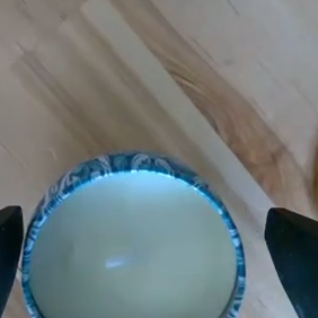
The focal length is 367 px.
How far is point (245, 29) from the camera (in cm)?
12.2
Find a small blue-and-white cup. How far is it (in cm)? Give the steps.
Location: (134, 257)
Edge pixels: (21, 259), (244, 259)
Size in pixels = 244 - 21 = 223 px
Actual size ≈ 6.1 cm
Distance = focal length × actual size / size in pixels = 367 × 6.1 / 223 = 10.0 cm
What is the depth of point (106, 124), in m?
0.125
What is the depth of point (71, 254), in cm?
10.2
